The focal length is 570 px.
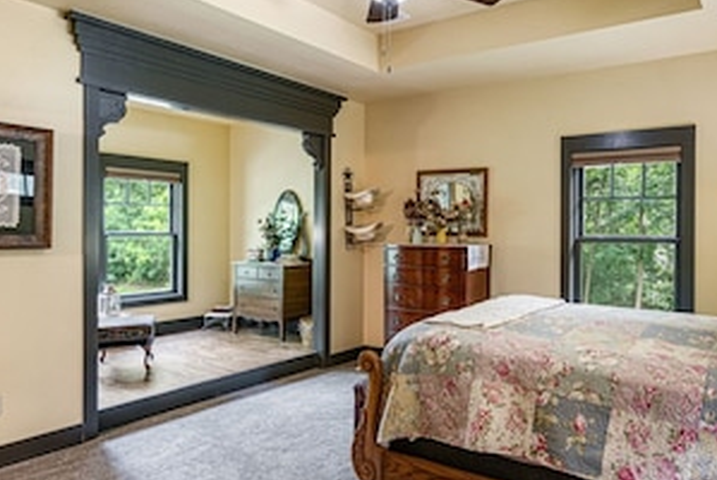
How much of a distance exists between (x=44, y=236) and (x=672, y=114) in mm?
4238

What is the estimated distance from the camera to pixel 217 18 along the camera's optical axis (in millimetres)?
3524

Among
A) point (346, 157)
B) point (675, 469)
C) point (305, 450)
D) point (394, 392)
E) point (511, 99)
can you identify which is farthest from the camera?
point (346, 157)

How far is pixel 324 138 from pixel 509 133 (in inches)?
68.2

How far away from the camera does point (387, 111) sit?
5.61 m

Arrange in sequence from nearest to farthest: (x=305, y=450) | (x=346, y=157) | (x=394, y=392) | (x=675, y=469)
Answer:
(x=675, y=469)
(x=394, y=392)
(x=305, y=450)
(x=346, y=157)

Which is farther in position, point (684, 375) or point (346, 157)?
point (346, 157)

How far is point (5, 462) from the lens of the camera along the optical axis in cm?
343

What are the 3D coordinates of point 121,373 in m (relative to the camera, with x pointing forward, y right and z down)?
(5.21, -1.97, 1.13)

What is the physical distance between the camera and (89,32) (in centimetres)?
367

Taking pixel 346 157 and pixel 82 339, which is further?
pixel 346 157

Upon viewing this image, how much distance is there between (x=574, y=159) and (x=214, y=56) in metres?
2.88

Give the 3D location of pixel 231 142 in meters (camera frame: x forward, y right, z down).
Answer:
(7.61, -1.56, -1.28)

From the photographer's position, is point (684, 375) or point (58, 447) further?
point (58, 447)

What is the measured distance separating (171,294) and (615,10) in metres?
5.82

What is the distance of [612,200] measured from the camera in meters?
4.29

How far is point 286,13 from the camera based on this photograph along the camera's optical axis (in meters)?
3.79

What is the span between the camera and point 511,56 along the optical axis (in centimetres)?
404

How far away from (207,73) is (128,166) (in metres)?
2.92

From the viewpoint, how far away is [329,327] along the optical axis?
5.41 m

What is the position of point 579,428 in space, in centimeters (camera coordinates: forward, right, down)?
(197, 81, 68)

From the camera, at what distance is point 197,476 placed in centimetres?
317

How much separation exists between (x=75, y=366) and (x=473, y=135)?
3.47 meters
